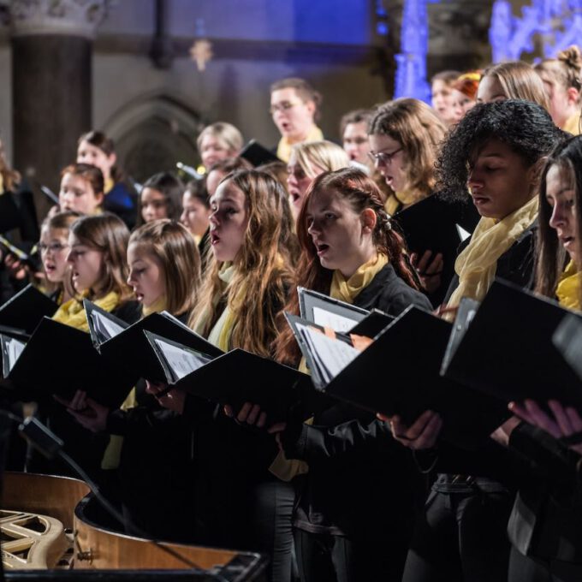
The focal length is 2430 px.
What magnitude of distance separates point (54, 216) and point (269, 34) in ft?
41.5

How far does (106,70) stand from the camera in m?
21.4

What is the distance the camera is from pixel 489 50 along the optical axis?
2059 cm

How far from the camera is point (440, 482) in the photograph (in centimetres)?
556

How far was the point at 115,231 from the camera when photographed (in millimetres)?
8508

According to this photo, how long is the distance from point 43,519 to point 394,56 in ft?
54.1

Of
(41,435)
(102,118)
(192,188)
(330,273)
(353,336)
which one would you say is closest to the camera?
(41,435)

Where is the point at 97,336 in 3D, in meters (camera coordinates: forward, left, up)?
(6.51, 0.52, -0.12)

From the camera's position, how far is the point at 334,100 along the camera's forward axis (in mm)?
22672

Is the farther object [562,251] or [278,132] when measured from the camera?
[278,132]

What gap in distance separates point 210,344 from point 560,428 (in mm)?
1741

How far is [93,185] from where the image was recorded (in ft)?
37.1

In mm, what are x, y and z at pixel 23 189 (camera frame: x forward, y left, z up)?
(12508, 1375, 521)

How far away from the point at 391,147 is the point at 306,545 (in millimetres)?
2029

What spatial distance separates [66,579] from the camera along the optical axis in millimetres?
3506

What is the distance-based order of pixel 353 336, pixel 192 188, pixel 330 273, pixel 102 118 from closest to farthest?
pixel 353 336 < pixel 330 273 < pixel 192 188 < pixel 102 118

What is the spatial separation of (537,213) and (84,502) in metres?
1.22

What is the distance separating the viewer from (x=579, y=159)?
4.35 metres

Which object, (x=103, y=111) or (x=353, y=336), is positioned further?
(x=103, y=111)

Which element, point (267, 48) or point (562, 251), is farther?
point (267, 48)

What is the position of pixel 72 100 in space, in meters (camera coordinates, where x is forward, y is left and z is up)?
(19.22, 1.73, 1.50)

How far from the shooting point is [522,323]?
3.79m

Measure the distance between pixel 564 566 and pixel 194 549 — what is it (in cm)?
68
